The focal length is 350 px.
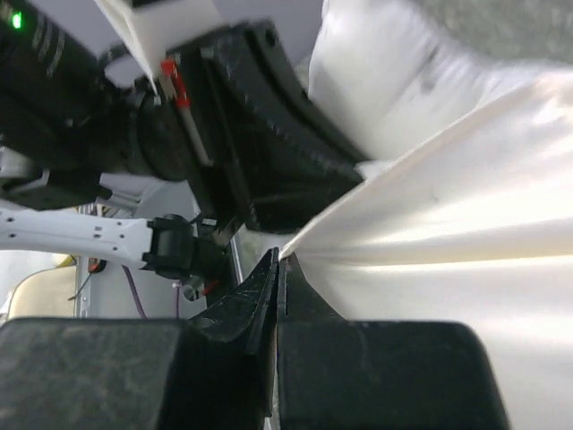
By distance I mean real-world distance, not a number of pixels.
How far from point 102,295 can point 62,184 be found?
72.5cm

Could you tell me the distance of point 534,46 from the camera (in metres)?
0.397

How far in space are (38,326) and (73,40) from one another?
19.9cm

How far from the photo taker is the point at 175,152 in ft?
0.546

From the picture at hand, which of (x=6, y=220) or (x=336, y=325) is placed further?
(x=6, y=220)

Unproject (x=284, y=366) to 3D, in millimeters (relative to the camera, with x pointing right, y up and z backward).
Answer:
(-1, -14, -31)

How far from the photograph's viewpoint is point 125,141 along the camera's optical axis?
0.193m

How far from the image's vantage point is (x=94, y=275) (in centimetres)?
89.4

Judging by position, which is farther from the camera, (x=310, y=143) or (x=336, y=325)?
(x=310, y=143)

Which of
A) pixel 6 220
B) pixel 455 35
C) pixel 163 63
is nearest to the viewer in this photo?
pixel 163 63

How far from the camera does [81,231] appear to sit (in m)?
0.446

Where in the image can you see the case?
[385, 81]

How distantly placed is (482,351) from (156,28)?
0.165 m

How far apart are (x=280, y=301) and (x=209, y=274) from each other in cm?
51.0

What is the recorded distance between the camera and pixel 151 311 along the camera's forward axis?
27.56 inches

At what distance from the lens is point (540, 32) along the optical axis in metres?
0.397

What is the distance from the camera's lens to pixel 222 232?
18.3 centimetres

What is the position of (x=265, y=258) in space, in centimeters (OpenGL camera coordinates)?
(-1.0, -1.7, -13.0)
